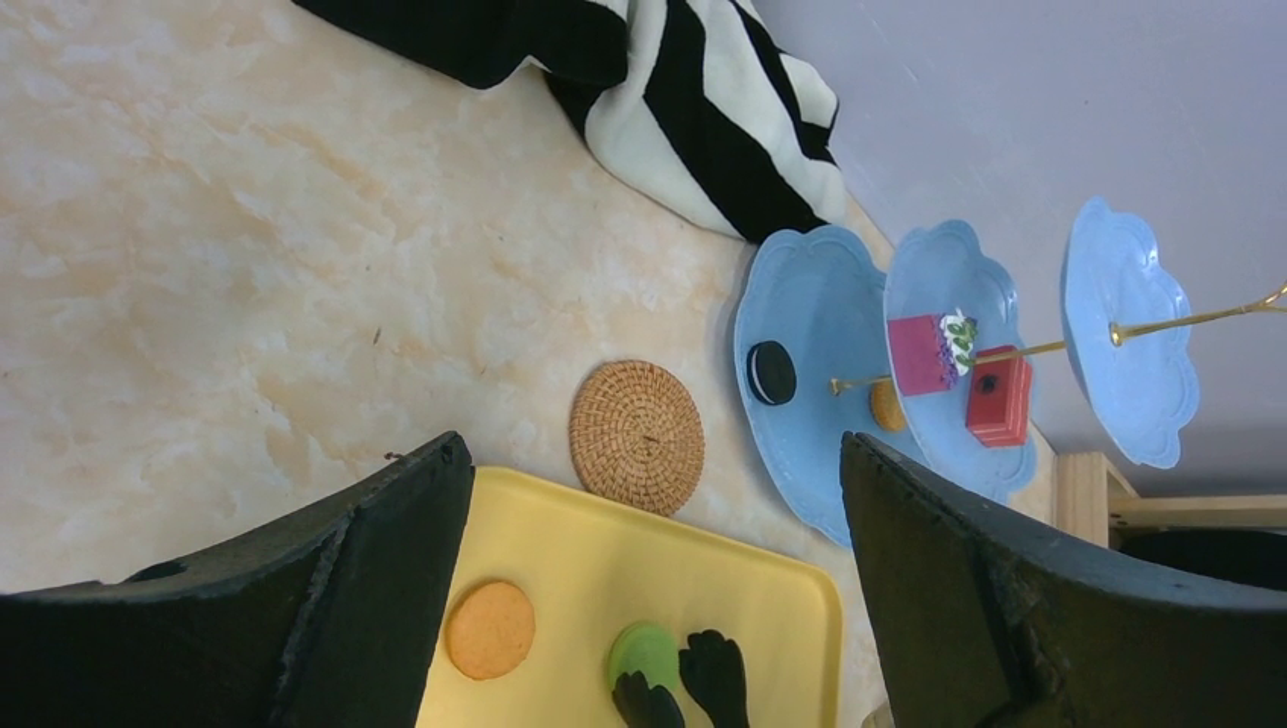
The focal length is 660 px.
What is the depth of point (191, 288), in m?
0.269
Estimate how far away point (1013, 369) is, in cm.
45.3
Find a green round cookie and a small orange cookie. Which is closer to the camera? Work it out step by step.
Green round cookie: pixel (645, 651), depth ≈ 35.8 cm
Small orange cookie: pixel (494, 618), depth ≈ 30.4 cm
Compare the depths: 30.4 < 35.8
Closer to the camera: small orange cookie
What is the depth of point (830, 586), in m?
0.459
